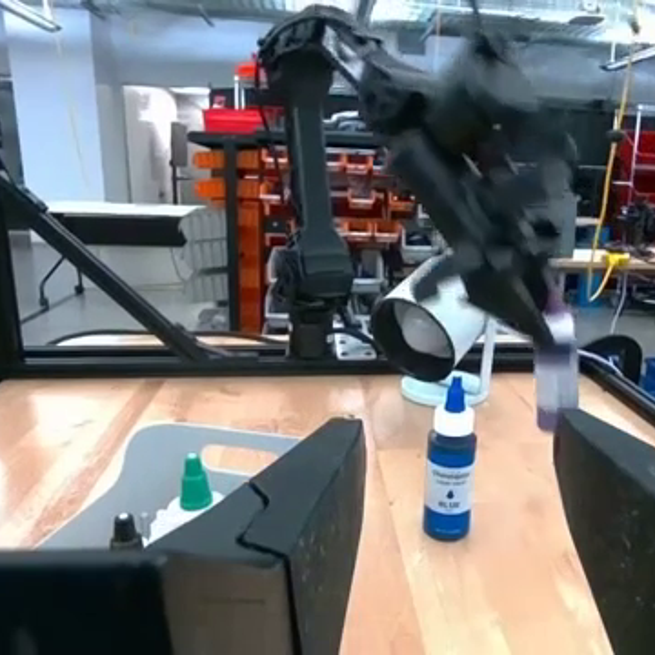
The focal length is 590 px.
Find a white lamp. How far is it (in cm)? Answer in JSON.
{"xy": [428, 330], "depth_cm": 60.3}
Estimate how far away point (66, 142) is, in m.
4.189
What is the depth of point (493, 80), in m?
0.425
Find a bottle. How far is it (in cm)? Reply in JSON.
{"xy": [452, 435], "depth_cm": 38.5}
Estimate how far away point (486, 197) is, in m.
0.460
